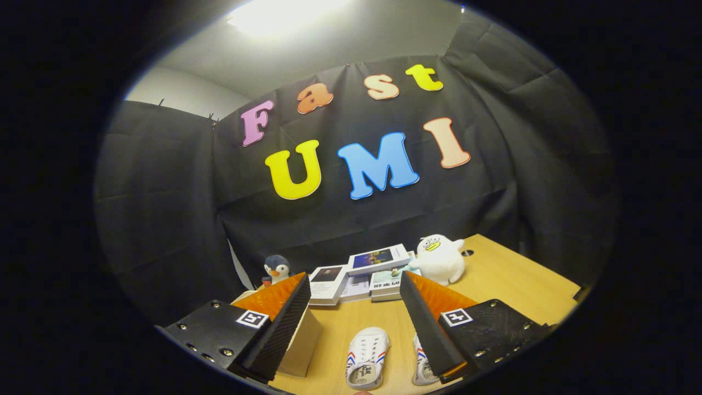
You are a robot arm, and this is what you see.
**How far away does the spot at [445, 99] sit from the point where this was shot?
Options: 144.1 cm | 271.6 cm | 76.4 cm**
76.4 cm

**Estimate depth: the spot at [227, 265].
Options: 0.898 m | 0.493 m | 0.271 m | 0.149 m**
0.898 m

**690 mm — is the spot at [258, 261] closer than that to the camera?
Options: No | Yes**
No

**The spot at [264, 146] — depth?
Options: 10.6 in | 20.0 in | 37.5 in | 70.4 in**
37.5 in

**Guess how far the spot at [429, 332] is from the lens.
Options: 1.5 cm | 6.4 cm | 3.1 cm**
6.4 cm

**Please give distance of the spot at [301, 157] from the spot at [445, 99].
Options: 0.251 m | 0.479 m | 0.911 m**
0.911 m

